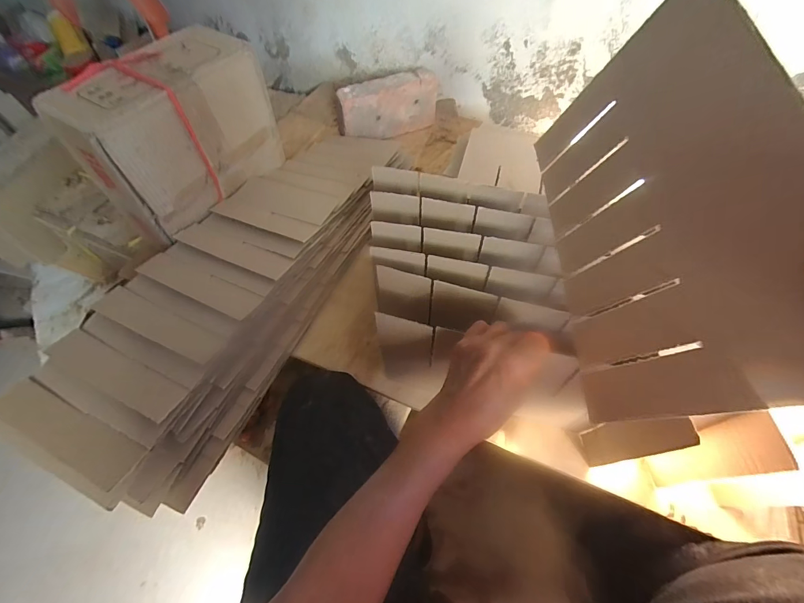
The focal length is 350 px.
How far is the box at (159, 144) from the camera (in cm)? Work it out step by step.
Opposite edges: (82, 168), (251, 47)
Physical size: about 33.3 cm
Size in pixels = sqrt((251 - 82)^2 + (168 - 47)^2) = 208 px
Depth = focal length * physical size / size in pixels = 350 * 33.3 / 208 = 56.0 cm
